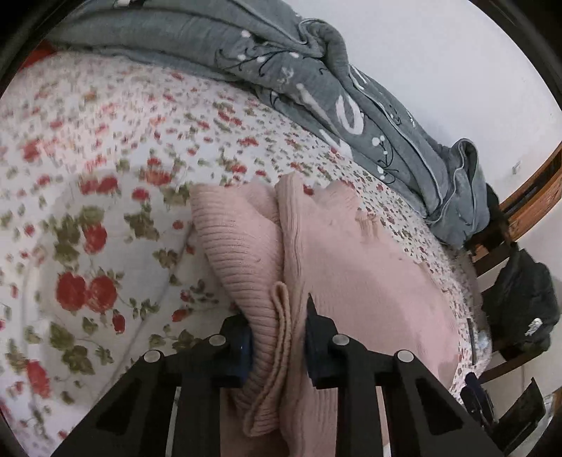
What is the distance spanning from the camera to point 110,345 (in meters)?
0.08

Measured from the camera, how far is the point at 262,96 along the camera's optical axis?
36.3 centimetres

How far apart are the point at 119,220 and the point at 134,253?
1.04 inches

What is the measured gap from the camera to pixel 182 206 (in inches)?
5.95

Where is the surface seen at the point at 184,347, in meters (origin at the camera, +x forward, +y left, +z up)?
(0.104, 0.052, -0.057)

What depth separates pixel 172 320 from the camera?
10.8 cm

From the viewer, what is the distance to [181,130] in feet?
0.64

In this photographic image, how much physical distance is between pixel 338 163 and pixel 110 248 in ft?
1.33

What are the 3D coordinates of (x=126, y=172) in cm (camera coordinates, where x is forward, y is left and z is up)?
(13.4, 11.9, 5.7)

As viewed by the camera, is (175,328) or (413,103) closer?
(175,328)

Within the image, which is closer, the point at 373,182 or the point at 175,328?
the point at 175,328

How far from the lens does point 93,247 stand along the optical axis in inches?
3.79

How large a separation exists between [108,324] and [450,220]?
825 mm

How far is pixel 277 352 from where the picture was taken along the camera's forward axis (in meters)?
0.09

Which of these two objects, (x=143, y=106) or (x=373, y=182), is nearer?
(x=143, y=106)

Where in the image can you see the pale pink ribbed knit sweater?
(351, 266)

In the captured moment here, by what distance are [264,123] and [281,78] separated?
0.11 meters

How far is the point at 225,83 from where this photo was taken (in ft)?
1.12
